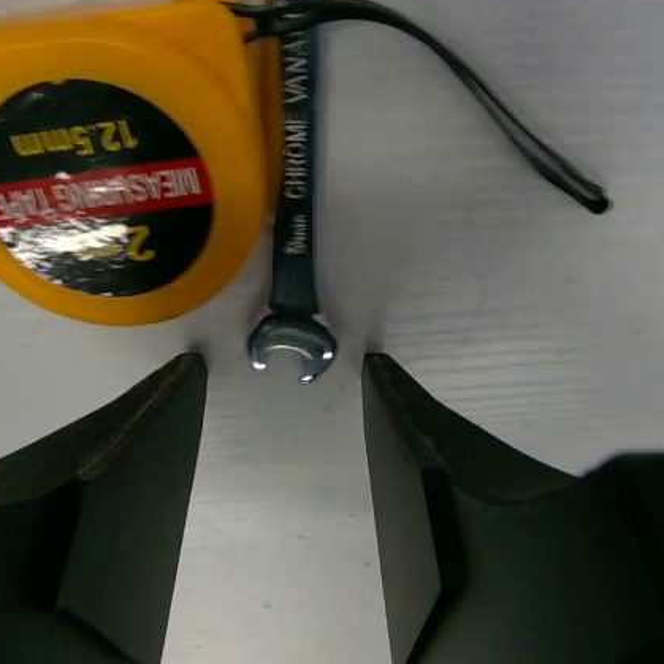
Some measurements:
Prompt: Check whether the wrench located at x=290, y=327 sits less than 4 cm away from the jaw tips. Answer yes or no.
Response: yes

